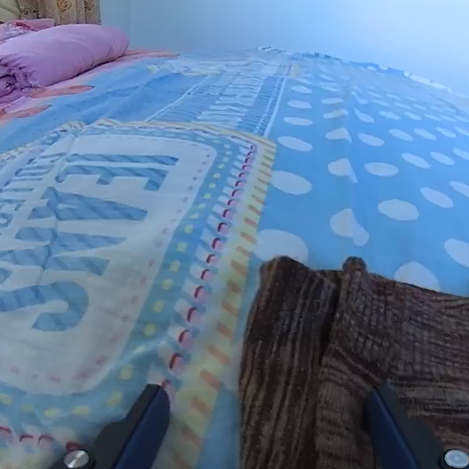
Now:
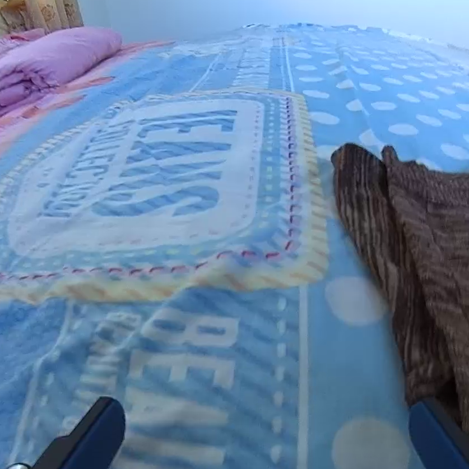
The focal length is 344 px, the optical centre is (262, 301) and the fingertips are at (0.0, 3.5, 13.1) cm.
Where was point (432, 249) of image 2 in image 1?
out of view
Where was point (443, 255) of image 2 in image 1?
out of view
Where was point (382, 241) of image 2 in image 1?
[285, 466]
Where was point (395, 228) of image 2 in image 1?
[311, 447]
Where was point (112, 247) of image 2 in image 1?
out of view
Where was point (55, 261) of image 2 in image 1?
out of view
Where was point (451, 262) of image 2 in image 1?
out of view
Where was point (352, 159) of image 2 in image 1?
[283, 290]
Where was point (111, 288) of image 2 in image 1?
out of view
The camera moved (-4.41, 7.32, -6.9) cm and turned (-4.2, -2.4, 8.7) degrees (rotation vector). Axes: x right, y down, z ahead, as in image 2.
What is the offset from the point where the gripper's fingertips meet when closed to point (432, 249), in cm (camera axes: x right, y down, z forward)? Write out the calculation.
In image 1: out of view, so can't triangulate
Depth by eye ≈ 15.8 cm
Right of the camera ≈ 8.6 cm
Down from the camera ≈ -2.7 cm
Offset = (right, down, depth) − fingertips = (8.6, -2.7, 15.8) − (0.0, 3.5, 13.1) = (8.6, -6.2, 2.7) cm
Between the fingers? no
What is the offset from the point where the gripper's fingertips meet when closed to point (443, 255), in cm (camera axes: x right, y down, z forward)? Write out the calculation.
In image 1: out of view, so can't triangulate
Depth by eye ≈ 16.1 cm
Right of the camera ≈ 9.5 cm
Down from the camera ≈ -2.4 cm
Offset = (right, down, depth) − fingertips = (9.5, -2.4, 16.1) − (0.0, 3.5, 13.1) = (9.5, -5.9, 3.0) cm
Between the fingers? no
